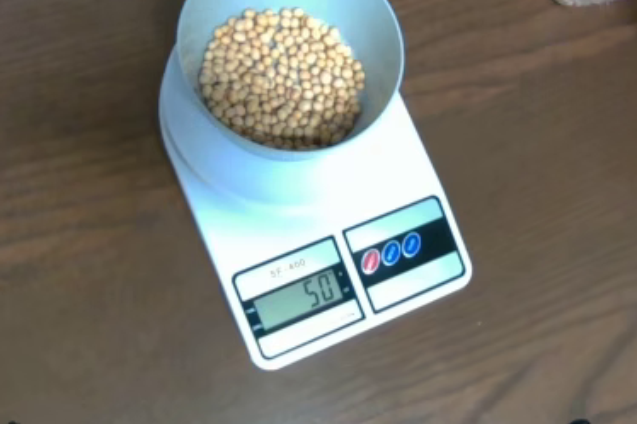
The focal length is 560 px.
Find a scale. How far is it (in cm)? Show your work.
Pixel: (327, 227)
Opposite edges: (184, 191), (404, 104)
Size in the image = sqrt((404 - 184)^2 + (191 - 104)^2) = 237 px
Actual size: about 15.1 cm
Distance = focal length * actual size / size in the image = 560 * 15.1 / 237 = 35.7 cm
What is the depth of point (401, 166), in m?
0.352
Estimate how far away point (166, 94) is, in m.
0.311
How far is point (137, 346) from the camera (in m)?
0.333
